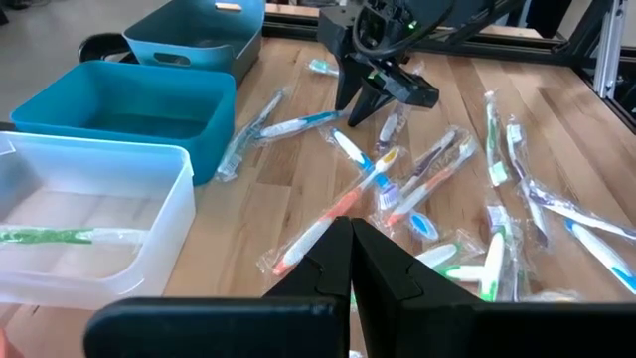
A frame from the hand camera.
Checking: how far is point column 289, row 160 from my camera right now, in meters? ~0.375 meters
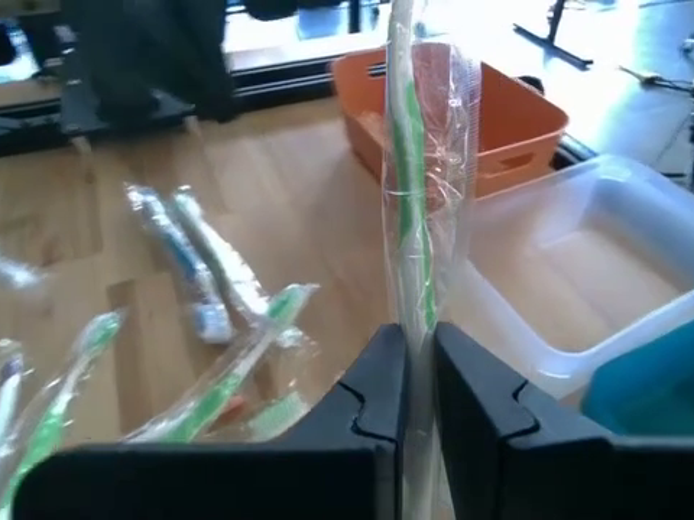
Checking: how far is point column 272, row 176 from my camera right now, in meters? ~0.441 meters
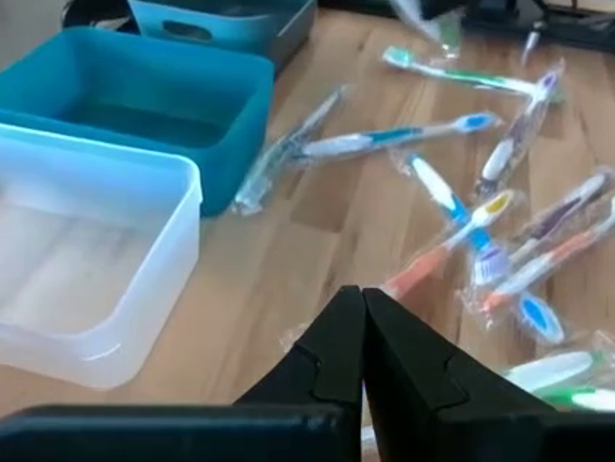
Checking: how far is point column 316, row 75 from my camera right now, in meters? ~0.498 meters
